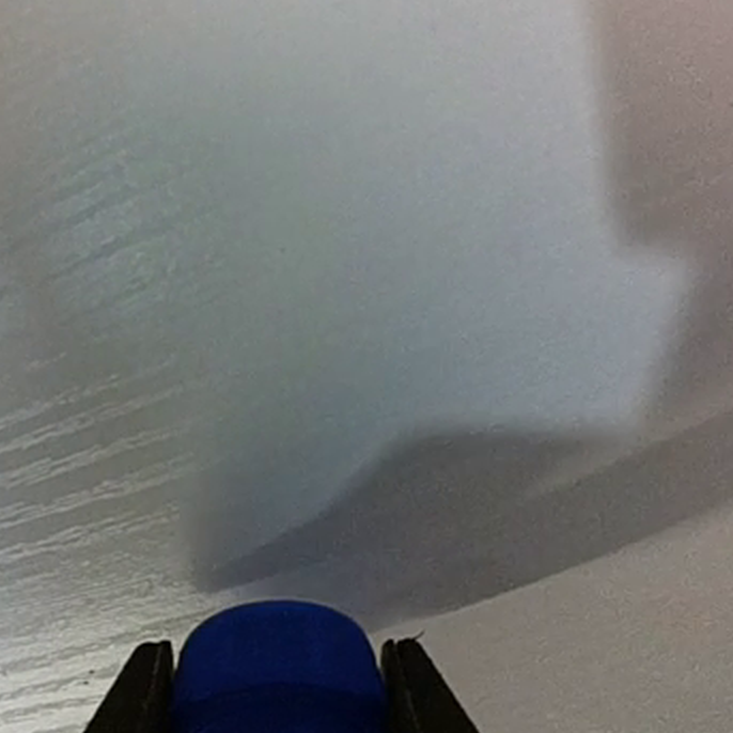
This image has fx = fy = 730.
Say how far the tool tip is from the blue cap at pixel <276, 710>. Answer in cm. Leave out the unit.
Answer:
1.6
